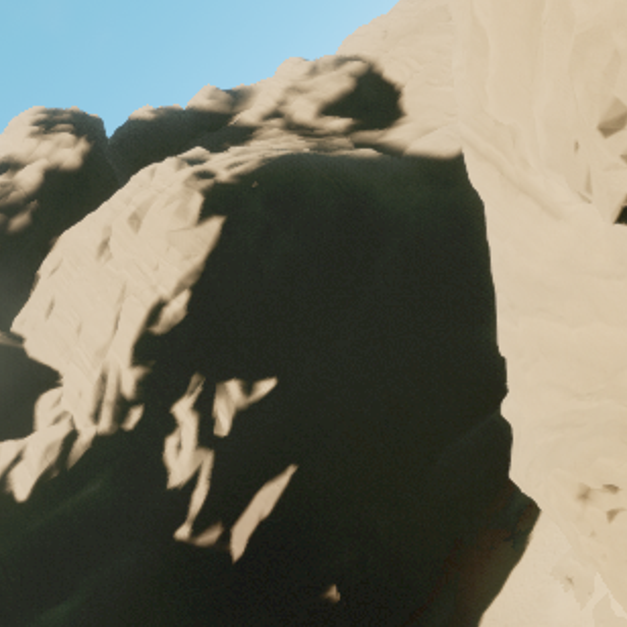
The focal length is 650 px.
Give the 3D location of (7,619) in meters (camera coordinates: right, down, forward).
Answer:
(-20.45, 19.76, 44.14)

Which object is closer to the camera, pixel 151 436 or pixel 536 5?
pixel 536 5

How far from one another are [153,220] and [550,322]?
36.9m

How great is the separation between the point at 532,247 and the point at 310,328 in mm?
29245

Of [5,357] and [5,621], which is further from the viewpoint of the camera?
[5,357]

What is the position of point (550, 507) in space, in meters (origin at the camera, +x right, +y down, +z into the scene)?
(8.46, 6.88, 28.59)

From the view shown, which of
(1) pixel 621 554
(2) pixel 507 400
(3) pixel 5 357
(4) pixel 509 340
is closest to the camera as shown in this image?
(1) pixel 621 554

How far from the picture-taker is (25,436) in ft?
174

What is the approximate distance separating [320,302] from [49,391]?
24.0 m

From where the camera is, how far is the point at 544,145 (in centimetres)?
2162

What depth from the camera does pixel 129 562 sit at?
149ft

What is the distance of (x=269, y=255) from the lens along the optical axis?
56.9 metres

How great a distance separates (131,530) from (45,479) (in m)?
7.30

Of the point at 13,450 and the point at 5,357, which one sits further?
the point at 5,357

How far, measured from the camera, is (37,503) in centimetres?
4841

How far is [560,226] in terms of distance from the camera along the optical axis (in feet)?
83.4

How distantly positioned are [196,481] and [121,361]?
10417mm

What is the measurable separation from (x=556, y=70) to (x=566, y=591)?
89.0 ft

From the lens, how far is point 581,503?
25.1m

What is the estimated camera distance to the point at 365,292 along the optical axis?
58.8 metres

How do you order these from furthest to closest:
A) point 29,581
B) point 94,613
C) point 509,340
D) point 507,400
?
point 29,581, point 94,613, point 507,400, point 509,340

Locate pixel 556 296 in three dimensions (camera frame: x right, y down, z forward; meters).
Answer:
(8.73, -0.98, 26.80)

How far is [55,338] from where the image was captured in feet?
184
